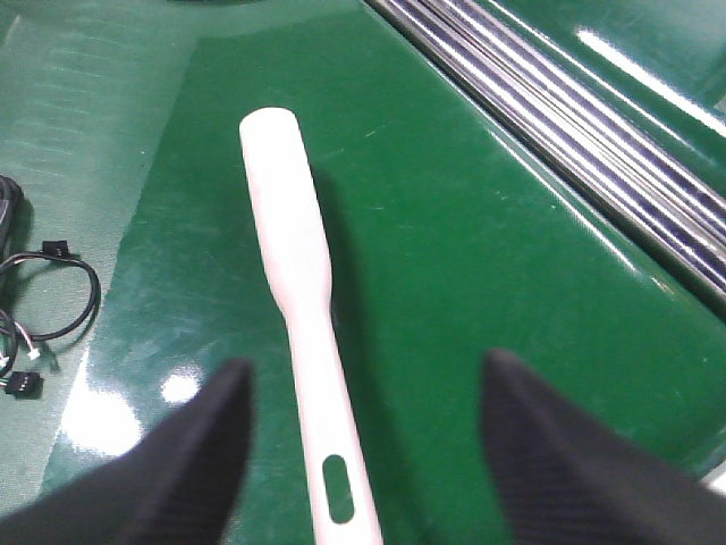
**Question:** To put a marker next to the small black connector @ (20, 385) on the side farthest from the handle @ (293, 244), should it go on the left or right of the small black connector @ (20, 385) in the photo?
**Answer:** left

**Question:** To get farther from the small black connector @ (20, 385), which way should the gripper slide sideways in the camera's view, right or left?
**Answer:** right

